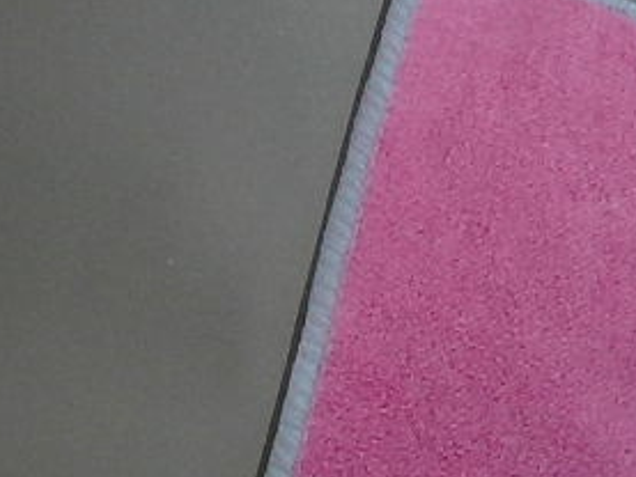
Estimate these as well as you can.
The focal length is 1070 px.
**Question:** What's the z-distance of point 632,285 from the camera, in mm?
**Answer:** Approx. 280 mm.

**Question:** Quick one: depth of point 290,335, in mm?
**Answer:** Approx. 248 mm.

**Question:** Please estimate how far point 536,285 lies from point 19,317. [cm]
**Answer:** Approx. 12.5 cm.

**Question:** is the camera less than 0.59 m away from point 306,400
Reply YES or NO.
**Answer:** YES.

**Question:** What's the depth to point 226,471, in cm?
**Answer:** Approx. 24.0 cm.

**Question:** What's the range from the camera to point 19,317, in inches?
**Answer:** Approx. 8.9 in.

